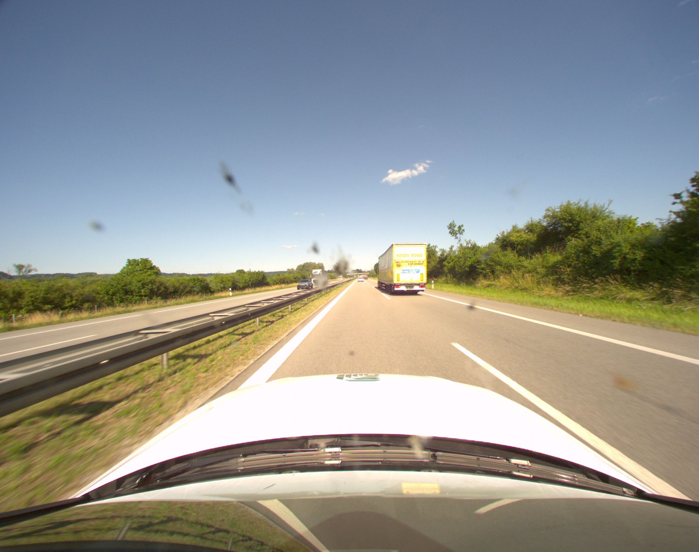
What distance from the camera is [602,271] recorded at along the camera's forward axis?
1339 cm

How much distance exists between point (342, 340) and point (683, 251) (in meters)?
14.1

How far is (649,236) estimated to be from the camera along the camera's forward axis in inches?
460

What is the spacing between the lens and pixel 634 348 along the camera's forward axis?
521 centimetres

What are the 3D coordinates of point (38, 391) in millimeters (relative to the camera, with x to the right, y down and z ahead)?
(-2882, 1053, 2383)

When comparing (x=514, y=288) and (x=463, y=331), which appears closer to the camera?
(x=463, y=331)

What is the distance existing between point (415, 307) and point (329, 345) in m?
7.67

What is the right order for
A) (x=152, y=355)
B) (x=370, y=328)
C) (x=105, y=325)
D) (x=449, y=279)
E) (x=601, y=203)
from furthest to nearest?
(x=449, y=279) → (x=601, y=203) → (x=105, y=325) → (x=370, y=328) → (x=152, y=355)

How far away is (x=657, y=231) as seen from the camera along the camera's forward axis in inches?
425

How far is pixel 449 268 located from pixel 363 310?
27757 mm

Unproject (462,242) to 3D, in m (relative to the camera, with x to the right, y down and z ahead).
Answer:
(14.30, -4.13, 34.49)

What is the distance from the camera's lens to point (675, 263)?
34.3 ft

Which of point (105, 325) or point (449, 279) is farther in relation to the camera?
point (449, 279)

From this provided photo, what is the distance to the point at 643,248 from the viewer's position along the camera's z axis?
37.7 ft

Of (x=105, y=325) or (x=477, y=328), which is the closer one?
(x=477, y=328)

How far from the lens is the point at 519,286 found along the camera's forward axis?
19331 mm

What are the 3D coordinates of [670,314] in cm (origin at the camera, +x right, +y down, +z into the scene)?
(920, 116, 761)

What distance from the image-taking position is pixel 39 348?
7.04m

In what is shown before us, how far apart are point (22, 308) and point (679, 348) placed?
35.6m

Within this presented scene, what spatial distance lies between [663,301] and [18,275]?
92.4 m

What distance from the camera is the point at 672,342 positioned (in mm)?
5594

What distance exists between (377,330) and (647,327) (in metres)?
7.47

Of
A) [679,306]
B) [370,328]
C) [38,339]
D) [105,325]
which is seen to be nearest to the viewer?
[370,328]
